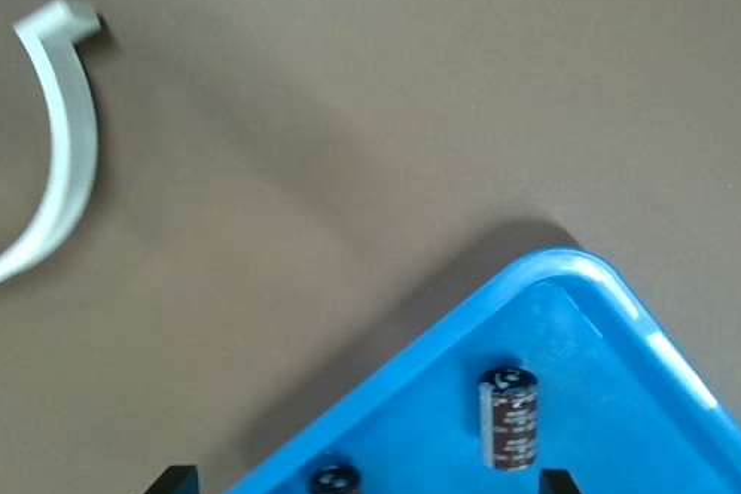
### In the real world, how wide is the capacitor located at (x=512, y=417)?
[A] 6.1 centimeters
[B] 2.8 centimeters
[B]

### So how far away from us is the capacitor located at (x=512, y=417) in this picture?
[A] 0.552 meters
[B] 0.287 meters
[B]

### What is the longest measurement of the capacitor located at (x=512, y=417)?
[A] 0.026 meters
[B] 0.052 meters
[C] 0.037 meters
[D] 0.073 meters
[B]

